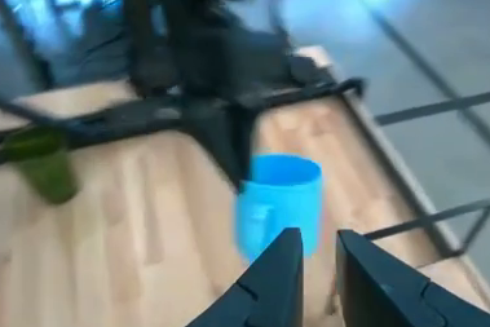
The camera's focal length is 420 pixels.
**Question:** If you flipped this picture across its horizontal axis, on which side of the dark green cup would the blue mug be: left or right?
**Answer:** Right.

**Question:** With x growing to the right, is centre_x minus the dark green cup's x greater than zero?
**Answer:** Yes.

